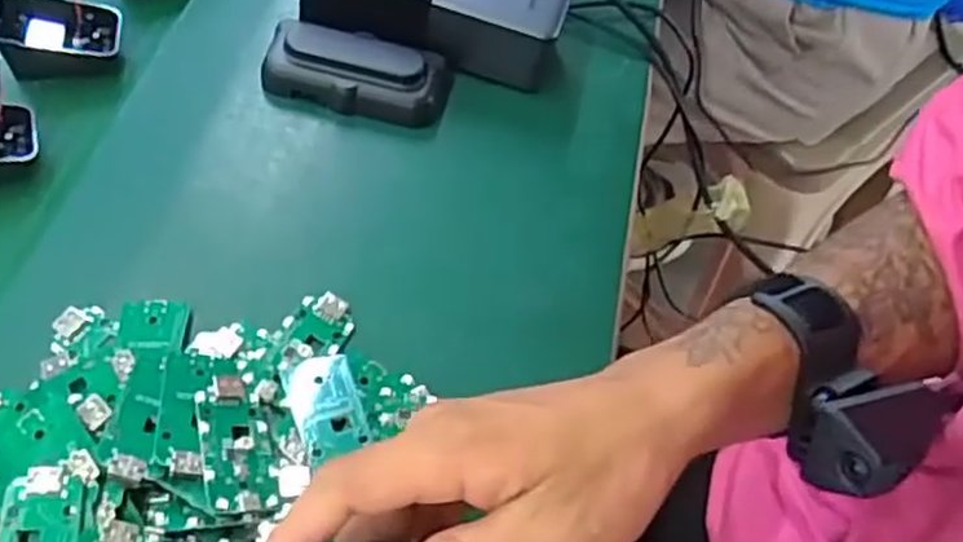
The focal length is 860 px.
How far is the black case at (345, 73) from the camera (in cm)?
51.0
